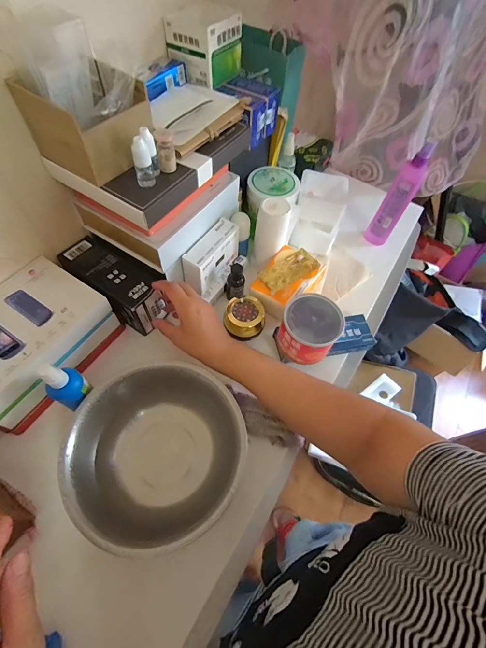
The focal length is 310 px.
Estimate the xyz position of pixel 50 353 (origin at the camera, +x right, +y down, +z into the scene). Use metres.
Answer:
(-0.227, 0.034, 0.366)

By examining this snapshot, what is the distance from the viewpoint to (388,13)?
423 mm

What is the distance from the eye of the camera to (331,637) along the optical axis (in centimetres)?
22.7

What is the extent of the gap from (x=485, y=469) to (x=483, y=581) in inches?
3.56

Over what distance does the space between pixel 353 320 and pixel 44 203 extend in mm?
493

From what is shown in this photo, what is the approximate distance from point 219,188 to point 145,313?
22.9 centimetres

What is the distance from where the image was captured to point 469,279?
1.636 m

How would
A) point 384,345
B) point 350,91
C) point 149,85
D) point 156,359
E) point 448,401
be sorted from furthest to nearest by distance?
point 448,401 > point 384,345 > point 156,359 > point 350,91 > point 149,85

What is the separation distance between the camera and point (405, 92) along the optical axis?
52.3 centimetres

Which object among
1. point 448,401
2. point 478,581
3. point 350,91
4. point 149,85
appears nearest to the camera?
point 478,581

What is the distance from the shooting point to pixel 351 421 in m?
0.374

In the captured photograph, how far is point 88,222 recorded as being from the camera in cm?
48.7

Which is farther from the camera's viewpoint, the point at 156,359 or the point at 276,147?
the point at 156,359

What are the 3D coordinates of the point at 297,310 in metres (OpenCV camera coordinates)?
(0.090, -0.023, 0.509)

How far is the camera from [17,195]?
1.256 feet

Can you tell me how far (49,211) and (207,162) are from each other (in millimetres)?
231

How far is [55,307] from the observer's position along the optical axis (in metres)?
0.408

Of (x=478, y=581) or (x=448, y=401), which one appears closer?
(x=478, y=581)

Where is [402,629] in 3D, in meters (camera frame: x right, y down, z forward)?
(0.105, 0.202, 0.205)

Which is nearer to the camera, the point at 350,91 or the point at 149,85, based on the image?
the point at 149,85

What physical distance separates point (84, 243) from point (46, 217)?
6.4 centimetres

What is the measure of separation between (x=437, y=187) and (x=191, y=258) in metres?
0.831

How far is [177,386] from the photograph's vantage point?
1.391 ft
